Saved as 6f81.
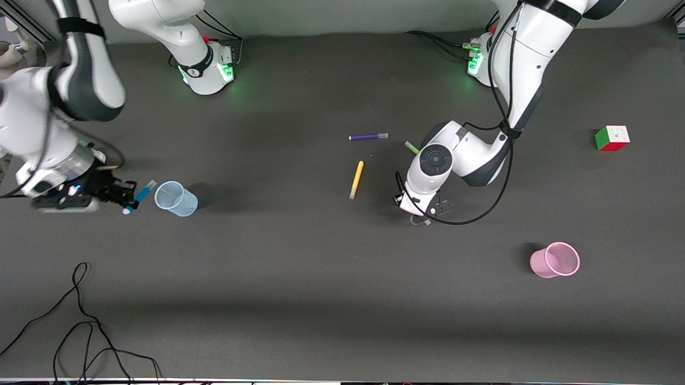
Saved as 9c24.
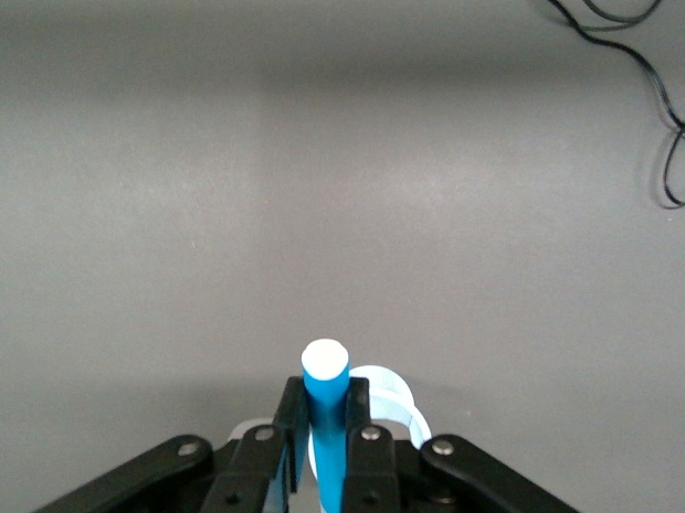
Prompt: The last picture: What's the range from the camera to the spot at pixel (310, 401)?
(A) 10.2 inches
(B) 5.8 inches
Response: B

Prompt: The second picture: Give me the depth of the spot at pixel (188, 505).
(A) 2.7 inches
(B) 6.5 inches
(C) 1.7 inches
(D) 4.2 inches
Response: D

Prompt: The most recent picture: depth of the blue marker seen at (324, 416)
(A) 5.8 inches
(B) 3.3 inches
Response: A

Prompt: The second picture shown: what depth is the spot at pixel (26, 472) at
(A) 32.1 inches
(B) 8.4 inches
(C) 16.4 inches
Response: C

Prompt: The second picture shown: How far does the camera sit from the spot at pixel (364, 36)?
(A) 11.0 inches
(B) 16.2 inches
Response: B

